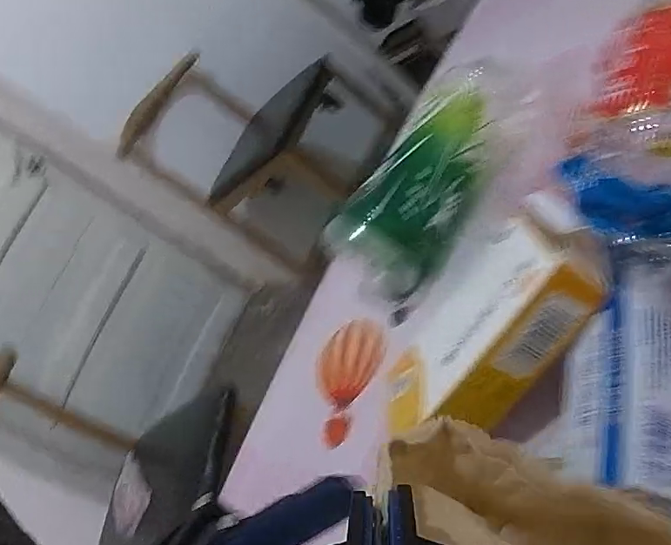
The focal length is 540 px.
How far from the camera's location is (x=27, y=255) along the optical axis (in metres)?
1.48

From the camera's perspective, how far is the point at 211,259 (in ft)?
5.87

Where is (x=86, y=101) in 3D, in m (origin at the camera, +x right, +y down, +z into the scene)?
(-0.700, -0.512, 1.356)

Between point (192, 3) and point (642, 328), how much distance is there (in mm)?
1683

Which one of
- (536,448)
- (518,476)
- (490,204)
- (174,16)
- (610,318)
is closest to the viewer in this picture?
(518,476)

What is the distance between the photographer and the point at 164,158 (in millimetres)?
1474

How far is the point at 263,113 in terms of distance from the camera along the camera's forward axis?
4.805 feet

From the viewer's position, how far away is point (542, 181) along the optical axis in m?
0.33

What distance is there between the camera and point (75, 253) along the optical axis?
5.128ft

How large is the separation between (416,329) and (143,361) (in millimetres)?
1521

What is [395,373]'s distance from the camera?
271mm

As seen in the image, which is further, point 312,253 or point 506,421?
point 312,253

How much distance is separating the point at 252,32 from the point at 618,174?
1.64 m

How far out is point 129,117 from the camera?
141.2 centimetres

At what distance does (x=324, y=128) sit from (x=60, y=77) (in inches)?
33.84

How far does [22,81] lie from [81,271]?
63.3 centimetres

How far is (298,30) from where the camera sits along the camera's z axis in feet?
5.48

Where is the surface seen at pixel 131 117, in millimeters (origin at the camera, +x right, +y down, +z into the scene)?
(-570, -456, 1397)

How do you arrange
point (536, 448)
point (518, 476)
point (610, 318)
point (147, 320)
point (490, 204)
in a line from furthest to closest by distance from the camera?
point (147, 320) → point (490, 204) → point (536, 448) → point (610, 318) → point (518, 476)

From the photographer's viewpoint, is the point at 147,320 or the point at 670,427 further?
the point at 147,320

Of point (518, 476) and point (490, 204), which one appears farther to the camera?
point (490, 204)

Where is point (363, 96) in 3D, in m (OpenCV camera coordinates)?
(0.068, -0.481, 1.399)

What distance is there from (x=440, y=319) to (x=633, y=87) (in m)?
0.14
